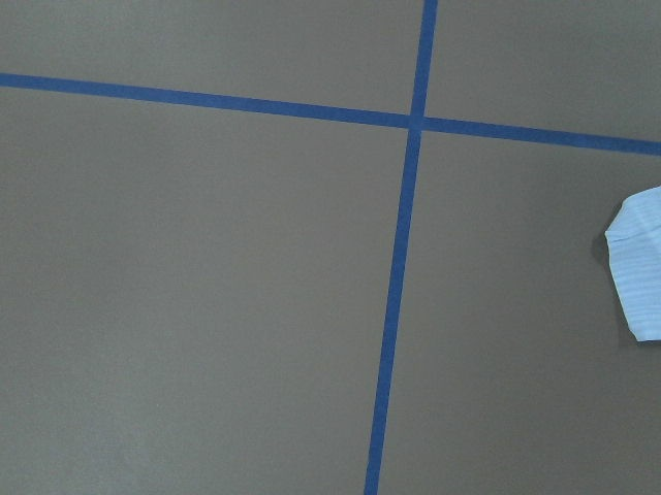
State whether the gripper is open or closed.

Can't tell; no gripper is visible

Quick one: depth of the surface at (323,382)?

35.7 cm

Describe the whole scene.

A plain grey surface is crossed by two blue lines that meet near the top of the view. A pale, ribbed, fabric-like item is partly visible at the right edge, and the rest of the surface is empty.

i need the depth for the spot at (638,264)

34.0 cm

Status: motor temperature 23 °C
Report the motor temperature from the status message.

The motor temperature is 23 °C.

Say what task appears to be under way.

Unclear; no action is visible

